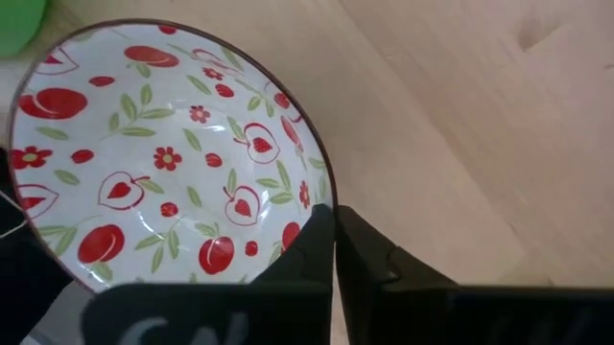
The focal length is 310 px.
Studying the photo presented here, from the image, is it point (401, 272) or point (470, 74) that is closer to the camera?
point (401, 272)

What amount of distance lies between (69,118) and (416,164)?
0.151 m

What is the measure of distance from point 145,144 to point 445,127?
0.446 feet

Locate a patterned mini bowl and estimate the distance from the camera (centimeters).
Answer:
[164, 152], 13.6 centimeters

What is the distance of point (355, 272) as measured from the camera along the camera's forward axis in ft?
0.266

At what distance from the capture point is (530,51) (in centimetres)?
13.1

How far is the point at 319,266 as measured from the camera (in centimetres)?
6.4

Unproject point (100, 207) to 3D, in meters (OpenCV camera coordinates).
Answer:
(-0.087, 0.015, 0.130)

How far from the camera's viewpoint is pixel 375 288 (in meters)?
0.065

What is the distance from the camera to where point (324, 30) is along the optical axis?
0.135m

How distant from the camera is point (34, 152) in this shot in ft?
0.389

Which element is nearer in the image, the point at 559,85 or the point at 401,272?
the point at 401,272

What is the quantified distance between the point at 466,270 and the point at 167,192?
0.528ft

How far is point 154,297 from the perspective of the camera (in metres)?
0.034

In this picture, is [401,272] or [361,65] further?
[361,65]

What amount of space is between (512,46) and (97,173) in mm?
184

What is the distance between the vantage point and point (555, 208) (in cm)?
15.5

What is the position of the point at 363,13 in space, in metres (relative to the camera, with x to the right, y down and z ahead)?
(0.024, -0.068, 0.132)
